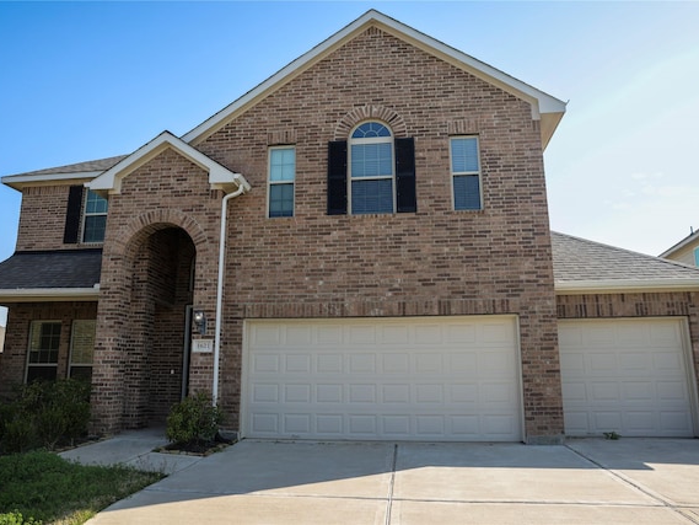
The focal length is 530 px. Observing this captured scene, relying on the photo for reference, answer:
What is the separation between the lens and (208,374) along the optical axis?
995cm

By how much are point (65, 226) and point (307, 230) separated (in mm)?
7478

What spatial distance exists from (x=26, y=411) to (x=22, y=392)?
719 mm

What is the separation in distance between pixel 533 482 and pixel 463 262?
14.5 ft

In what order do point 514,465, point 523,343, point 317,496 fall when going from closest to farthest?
point 317,496 → point 514,465 → point 523,343

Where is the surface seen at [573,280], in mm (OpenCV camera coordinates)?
(4403, 361, 10603)

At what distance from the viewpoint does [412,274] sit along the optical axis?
10330 mm

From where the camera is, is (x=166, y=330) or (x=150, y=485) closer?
(x=150, y=485)

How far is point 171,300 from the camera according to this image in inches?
489

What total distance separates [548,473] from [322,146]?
24.0 ft

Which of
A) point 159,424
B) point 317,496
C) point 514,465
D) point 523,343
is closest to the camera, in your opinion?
point 317,496

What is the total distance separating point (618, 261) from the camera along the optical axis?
11511 mm

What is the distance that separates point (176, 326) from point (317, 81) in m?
6.42

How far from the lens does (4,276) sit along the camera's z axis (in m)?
12.7

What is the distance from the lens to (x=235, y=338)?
10479 millimetres

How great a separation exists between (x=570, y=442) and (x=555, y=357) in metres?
1.64

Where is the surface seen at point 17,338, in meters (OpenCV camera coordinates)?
(-8.34, 1.91, 13.18)

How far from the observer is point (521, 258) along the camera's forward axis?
403 inches

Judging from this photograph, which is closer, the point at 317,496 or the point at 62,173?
the point at 317,496

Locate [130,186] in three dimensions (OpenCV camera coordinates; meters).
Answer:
(-4.59, -1.60, 11.06)

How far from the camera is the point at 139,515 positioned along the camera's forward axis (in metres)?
5.58

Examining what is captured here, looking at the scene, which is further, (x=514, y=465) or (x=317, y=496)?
(x=514, y=465)

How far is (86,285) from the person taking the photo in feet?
38.6
